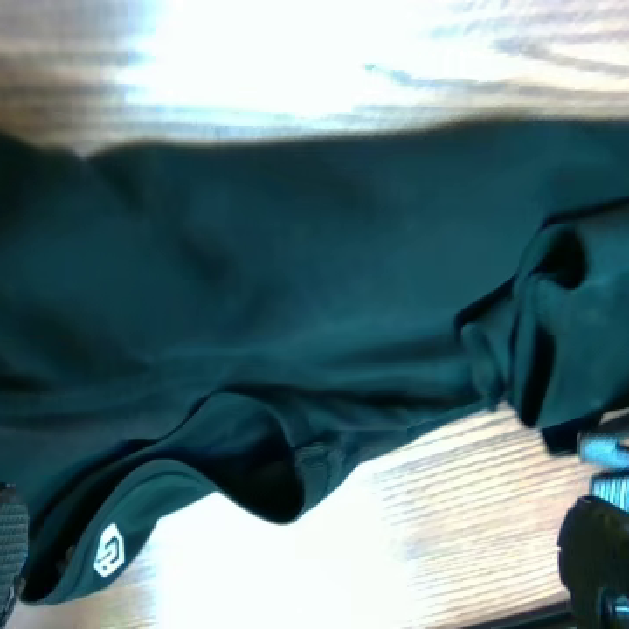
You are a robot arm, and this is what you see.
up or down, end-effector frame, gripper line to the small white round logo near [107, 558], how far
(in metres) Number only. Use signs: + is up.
-0.121

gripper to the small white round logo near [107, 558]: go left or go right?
left

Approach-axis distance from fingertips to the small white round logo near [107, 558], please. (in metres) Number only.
0.095

